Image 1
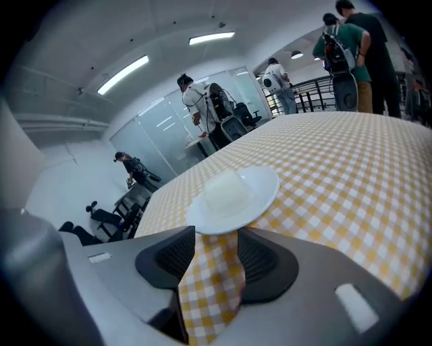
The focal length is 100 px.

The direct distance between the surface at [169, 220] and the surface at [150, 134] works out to 3.28 m.
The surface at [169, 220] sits 0.21 m from the camera.
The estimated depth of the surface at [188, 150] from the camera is 3.03 m.
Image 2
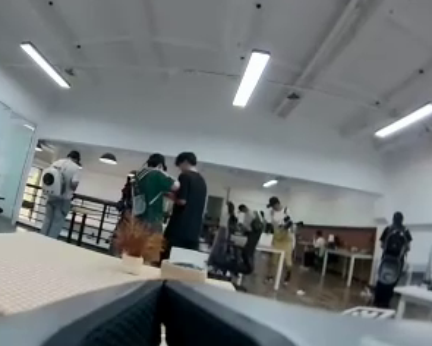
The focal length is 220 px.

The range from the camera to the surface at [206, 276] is 0.92 m.
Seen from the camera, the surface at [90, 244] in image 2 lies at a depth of 3.77 m.
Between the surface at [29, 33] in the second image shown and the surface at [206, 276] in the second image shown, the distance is 4.47 m.
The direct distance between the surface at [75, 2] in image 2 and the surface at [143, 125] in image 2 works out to 2.61 m.
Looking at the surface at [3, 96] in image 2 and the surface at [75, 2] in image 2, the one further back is the surface at [3, 96] in image 2.
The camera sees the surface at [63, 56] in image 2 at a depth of 3.25 m.
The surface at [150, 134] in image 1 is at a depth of 2.60 m.
